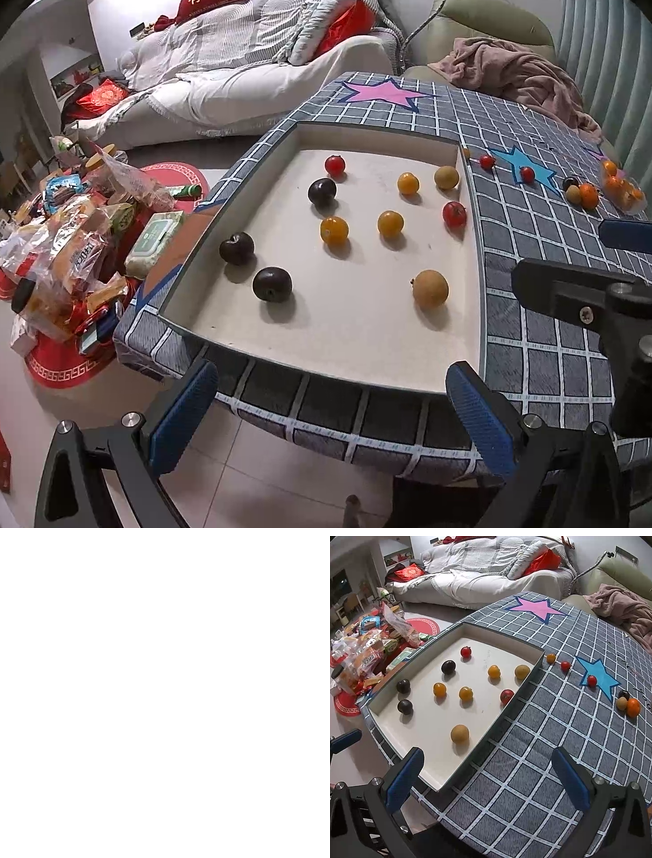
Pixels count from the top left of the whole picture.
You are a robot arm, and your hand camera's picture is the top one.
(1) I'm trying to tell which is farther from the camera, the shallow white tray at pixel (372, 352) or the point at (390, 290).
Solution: I'd go with the point at (390, 290).
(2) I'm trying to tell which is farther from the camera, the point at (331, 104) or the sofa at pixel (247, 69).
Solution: I'd go with the sofa at pixel (247, 69).
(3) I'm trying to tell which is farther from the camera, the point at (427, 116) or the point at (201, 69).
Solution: I'd go with the point at (201, 69).
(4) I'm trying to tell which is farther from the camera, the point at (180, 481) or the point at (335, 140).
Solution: I'd go with the point at (180, 481).
